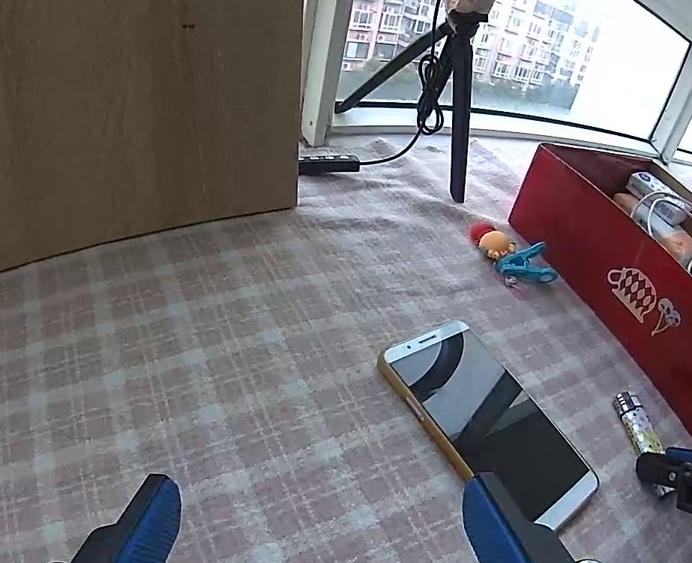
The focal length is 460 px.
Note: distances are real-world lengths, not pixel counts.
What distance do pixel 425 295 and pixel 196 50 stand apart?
0.777ft

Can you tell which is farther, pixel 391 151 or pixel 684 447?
pixel 391 151

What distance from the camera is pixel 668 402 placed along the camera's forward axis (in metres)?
0.290

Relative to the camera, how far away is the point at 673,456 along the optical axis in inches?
8.40

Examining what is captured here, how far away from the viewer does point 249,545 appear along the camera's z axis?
0.575 ft

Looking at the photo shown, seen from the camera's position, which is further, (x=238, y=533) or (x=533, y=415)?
(x=533, y=415)

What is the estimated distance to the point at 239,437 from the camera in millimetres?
216

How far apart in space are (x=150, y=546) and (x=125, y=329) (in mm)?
198

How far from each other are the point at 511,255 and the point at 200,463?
0.282m

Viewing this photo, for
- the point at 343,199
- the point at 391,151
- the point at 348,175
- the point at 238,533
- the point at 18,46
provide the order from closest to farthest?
1. the point at 238,533
2. the point at 18,46
3. the point at 343,199
4. the point at 348,175
5. the point at 391,151

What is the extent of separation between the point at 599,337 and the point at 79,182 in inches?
16.11

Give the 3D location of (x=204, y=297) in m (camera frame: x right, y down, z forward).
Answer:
(-0.091, 0.009, 0.285)

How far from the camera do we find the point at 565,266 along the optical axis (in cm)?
37.7

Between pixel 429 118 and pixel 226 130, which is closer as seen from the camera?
pixel 226 130

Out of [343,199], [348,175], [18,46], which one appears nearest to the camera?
[18,46]

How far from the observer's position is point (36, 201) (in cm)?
26.6

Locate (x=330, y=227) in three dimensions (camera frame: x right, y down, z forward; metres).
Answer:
(-0.012, -0.043, 0.367)

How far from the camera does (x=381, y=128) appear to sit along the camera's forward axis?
1.737 feet

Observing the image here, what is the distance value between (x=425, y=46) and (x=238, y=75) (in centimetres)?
22.2

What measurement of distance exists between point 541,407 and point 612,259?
15.0 centimetres

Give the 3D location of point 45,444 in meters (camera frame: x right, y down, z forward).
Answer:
(-0.154, 0.078, 0.188)

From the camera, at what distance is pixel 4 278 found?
0.266m

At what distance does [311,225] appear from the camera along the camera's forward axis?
14.37 inches
